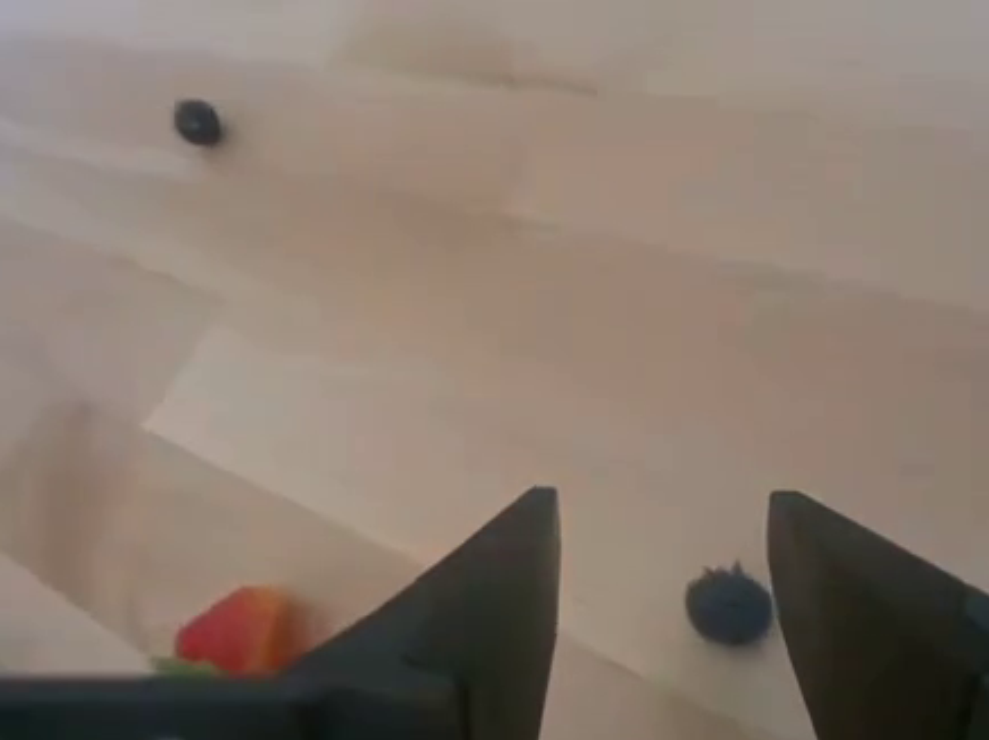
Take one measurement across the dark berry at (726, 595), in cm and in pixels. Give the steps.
Actual span: about 1.5 cm
Endpoints: (721, 567), (737, 647)
Span in pixels = sqrt((737 - 721)^2 + (647 - 567)^2) = 82 px
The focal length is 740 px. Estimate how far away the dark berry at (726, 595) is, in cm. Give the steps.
Distance = focal length * actual span / span in pixels = 740 * 1.5 / 82 = 13.5 cm
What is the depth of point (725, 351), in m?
0.161
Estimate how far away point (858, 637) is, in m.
0.083
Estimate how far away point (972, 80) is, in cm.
17.2
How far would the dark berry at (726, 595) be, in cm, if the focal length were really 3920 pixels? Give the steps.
Distance = focal length * actual span / span in pixels = 3920 * 1.5 / 82 = 71.7 cm
